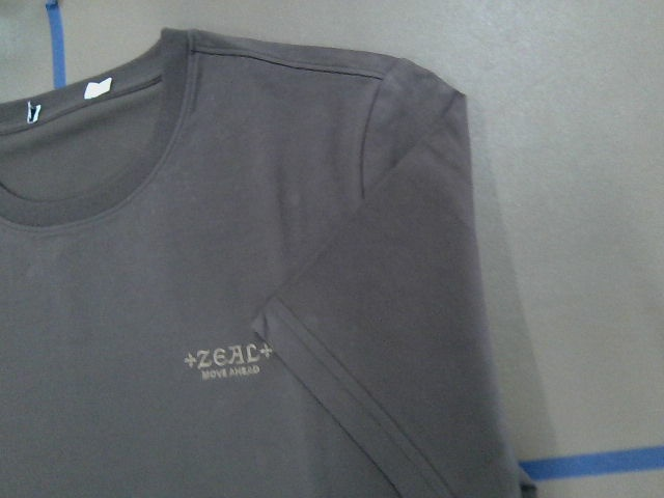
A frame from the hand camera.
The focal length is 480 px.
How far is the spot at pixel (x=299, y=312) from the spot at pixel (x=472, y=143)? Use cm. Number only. 12.9
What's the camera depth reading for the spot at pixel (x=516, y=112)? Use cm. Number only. 24.9
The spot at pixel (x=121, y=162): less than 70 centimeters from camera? Yes.
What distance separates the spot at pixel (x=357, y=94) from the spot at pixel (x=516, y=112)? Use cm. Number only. 8.6
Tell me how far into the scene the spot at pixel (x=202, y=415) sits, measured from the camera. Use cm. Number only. 26.9
